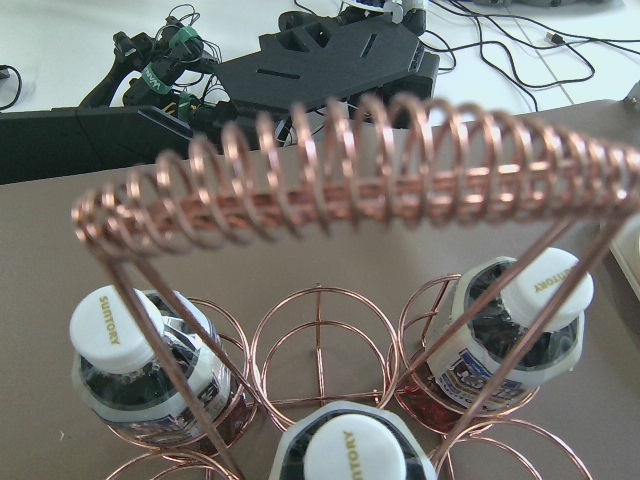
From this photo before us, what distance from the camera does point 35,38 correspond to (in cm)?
77.6

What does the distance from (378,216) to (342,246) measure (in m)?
0.36

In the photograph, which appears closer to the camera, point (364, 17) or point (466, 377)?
point (466, 377)

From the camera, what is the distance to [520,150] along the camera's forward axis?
0.07 m

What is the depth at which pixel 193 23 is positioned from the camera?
0.80 metres

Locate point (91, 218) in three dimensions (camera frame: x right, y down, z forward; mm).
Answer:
(-35, -4, 71)

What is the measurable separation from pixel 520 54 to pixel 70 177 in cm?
69.0

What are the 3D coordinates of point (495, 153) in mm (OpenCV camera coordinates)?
(30, -15, 79)

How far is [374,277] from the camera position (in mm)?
423

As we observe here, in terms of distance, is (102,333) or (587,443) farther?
(587,443)

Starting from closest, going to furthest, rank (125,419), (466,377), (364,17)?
(125,419), (466,377), (364,17)

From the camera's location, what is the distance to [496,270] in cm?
21.9

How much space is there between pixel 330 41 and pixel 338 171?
542 mm

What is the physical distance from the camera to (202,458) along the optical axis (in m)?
0.24

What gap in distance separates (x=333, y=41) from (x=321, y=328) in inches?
14.33

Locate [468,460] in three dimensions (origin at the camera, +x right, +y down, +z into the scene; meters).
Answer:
(0.110, 0.162, 0.345)

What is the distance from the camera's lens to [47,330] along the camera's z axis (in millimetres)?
394

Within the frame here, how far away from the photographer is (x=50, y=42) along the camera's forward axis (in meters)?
0.77

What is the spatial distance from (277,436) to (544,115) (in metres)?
0.45

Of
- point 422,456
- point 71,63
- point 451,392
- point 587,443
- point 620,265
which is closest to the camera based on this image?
point 422,456

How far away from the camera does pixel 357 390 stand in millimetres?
371

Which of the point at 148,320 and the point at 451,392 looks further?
the point at 451,392

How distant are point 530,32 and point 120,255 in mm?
888
